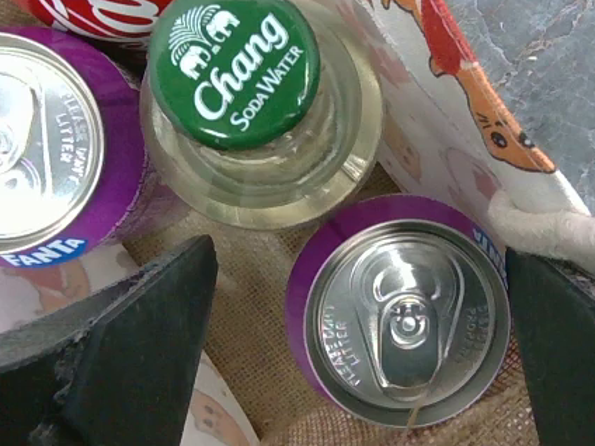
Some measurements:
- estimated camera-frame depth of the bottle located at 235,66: 8.4 centimetres
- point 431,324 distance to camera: 14.0 centimetres
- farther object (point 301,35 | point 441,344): point 441,344
